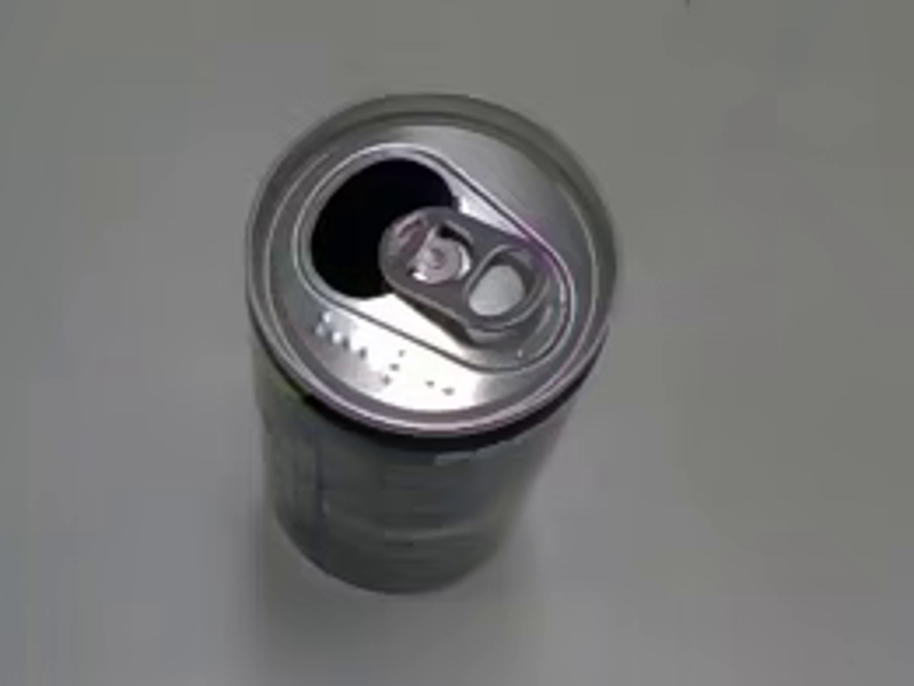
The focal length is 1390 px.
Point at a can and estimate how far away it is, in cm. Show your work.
Position in the image: (418, 320)
Edges: (252, 352), (605, 333)
Size in the image = √((605 − 252)² + (352 − 333)²) = 354 px
True size ≈ 4.8 cm
Depth = focal length × true size / size in the image = 1390 × 4.8 / 354 = 18.8 cm
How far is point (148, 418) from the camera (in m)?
0.272
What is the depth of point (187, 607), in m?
0.256
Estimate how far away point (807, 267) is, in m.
0.312
